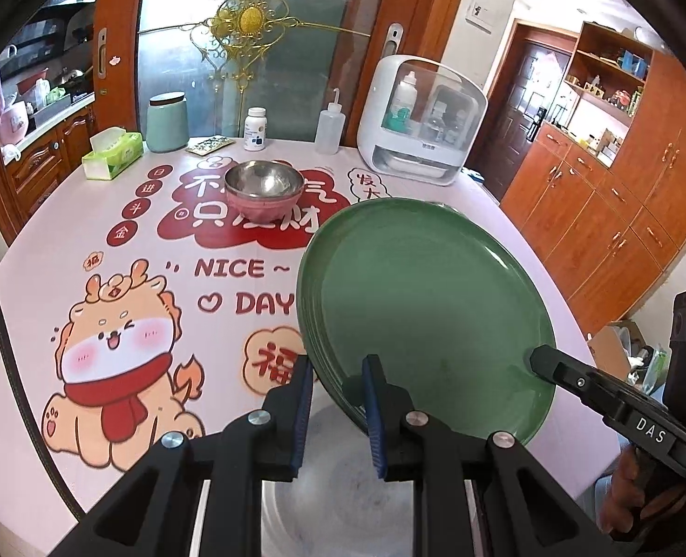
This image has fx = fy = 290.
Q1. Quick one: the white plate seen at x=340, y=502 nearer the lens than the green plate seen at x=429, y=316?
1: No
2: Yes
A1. 1

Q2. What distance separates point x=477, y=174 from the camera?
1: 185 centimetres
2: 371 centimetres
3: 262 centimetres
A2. 3

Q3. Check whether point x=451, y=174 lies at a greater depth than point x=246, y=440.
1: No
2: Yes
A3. 2

